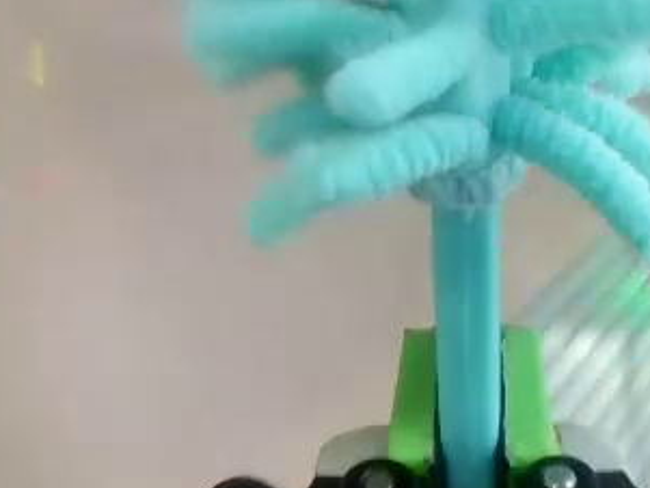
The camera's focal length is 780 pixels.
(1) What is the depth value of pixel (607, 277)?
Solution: 87.3 cm
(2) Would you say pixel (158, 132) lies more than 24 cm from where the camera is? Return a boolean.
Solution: true
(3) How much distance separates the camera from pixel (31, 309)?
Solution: 39.9 cm
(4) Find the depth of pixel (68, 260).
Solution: 42.1 cm
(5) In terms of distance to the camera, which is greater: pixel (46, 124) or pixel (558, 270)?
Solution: pixel (558, 270)
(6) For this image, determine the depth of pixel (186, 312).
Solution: 44.8 cm
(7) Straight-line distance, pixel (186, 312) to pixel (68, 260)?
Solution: 7.4 cm
